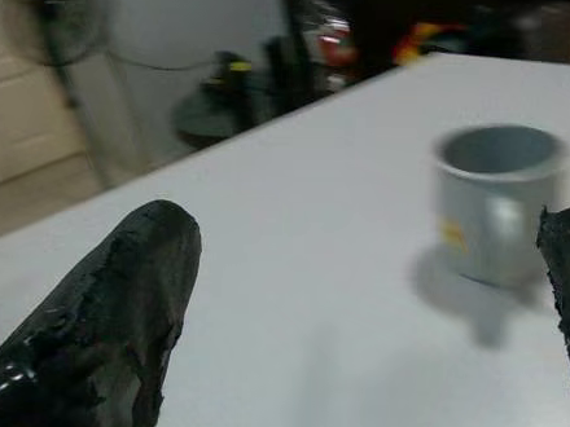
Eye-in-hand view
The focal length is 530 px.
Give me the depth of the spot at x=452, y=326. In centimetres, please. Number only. 30.9
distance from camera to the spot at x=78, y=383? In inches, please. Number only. 2.6
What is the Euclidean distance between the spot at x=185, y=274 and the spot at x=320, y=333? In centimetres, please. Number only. 24.6
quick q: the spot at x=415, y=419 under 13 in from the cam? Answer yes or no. yes
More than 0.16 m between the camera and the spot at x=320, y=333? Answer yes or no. yes
